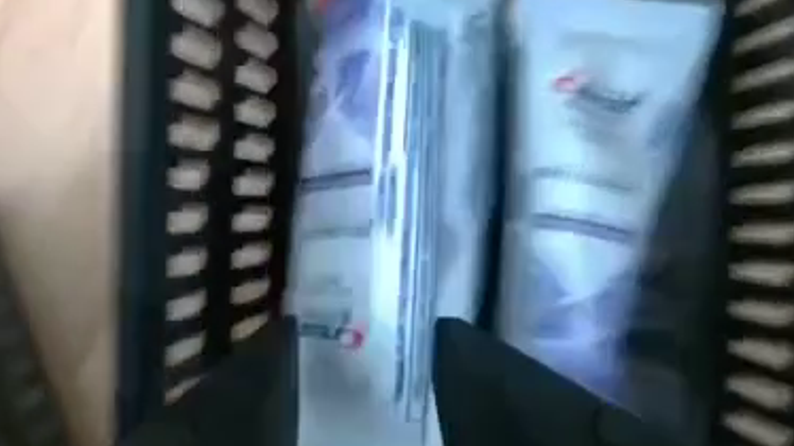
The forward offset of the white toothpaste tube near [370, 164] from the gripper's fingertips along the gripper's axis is two centimetres.
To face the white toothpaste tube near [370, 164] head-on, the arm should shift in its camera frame up.
